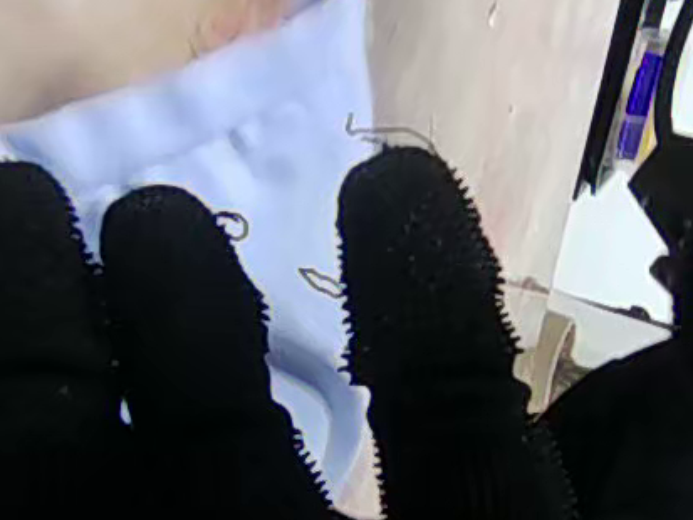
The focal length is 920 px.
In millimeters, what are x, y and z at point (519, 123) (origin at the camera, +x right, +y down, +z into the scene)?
(104, -81, 575)

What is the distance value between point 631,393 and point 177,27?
15.2 cm

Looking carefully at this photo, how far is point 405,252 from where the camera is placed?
11.1cm

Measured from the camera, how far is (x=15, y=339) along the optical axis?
10.2 centimetres

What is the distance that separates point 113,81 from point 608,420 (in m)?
0.157

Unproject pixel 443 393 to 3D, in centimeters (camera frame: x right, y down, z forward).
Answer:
(1.1, 1.5, 10.1)

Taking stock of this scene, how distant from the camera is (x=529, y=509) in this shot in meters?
0.094

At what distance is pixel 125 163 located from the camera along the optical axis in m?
0.170

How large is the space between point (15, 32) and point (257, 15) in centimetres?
9.0

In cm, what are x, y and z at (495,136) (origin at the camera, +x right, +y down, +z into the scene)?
(8.3, -6.7, 52.6)

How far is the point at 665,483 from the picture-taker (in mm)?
229

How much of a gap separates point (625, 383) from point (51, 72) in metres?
0.175

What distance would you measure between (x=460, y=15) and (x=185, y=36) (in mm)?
222

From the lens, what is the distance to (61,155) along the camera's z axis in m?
0.156

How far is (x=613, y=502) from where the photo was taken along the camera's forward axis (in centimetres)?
23.3

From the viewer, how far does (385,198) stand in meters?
0.115

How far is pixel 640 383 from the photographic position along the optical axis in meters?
0.255
